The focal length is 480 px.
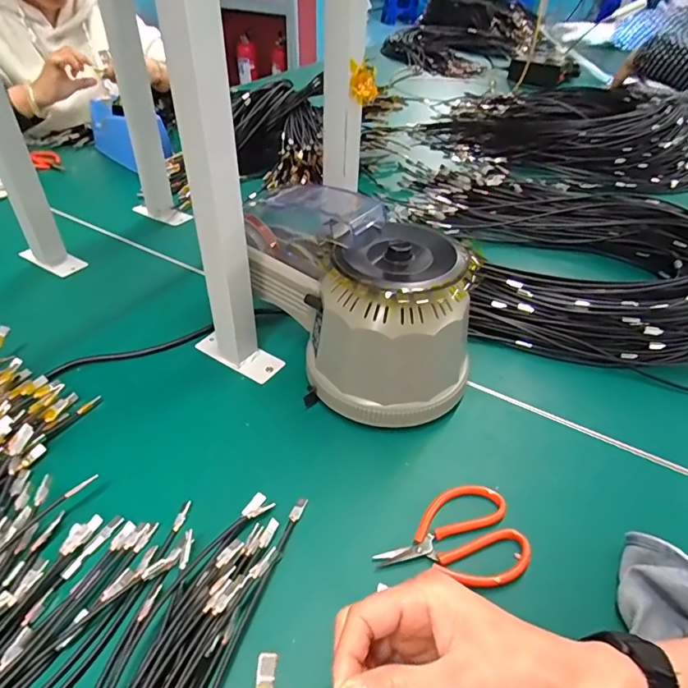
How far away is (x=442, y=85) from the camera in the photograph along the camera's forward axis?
1.43 meters

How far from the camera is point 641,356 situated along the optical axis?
0.53m

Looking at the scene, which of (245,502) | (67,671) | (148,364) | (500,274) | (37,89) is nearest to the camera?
(67,671)

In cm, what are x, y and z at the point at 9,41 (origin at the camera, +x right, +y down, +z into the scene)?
(-65.7, -59.4, 94.6)

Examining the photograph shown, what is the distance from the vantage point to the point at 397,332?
392 mm

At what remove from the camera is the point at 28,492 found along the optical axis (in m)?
0.39

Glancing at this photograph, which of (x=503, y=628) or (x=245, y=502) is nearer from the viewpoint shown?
(x=503, y=628)

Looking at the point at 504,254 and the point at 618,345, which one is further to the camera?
the point at 504,254

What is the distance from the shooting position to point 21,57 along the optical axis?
972 millimetres

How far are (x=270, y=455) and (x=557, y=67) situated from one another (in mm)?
1607

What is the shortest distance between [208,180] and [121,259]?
34.9 centimetres

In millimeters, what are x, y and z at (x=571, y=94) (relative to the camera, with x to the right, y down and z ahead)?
(545, -600, 1155)

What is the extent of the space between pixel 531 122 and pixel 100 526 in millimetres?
1037

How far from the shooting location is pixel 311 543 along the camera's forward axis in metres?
0.37

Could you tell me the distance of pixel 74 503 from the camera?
0.38 metres

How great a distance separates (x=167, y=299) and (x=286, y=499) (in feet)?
1.12

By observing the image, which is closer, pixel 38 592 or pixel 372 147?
pixel 38 592

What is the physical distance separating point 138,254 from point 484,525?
0.57 m

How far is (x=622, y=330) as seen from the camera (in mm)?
515

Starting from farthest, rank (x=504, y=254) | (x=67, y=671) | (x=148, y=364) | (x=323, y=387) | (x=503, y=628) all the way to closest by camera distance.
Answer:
(x=504, y=254) → (x=148, y=364) → (x=323, y=387) → (x=67, y=671) → (x=503, y=628)

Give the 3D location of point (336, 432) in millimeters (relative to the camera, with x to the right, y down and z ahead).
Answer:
(-7, 81, 443)

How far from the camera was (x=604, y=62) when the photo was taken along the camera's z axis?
159.2 centimetres

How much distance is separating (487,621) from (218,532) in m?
0.21
